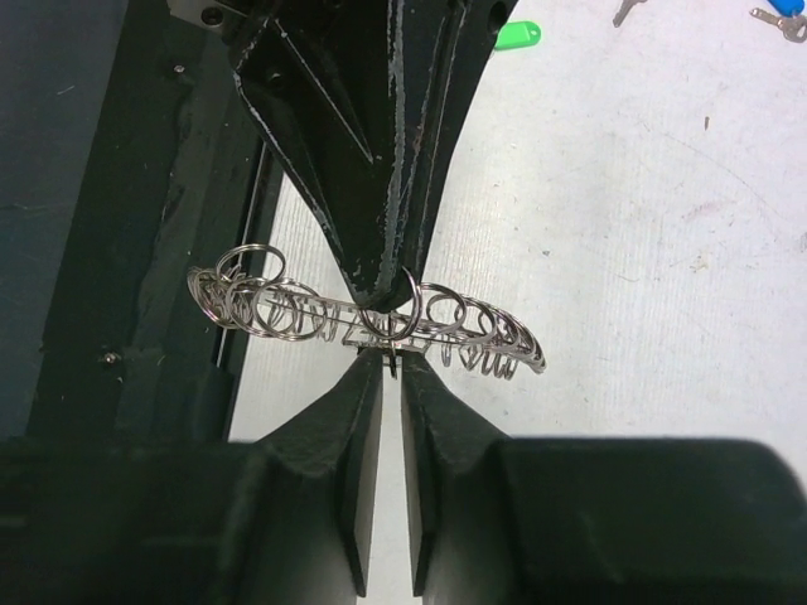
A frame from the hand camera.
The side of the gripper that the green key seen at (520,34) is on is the right.
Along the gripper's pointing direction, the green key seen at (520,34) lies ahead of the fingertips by 0.364 m.
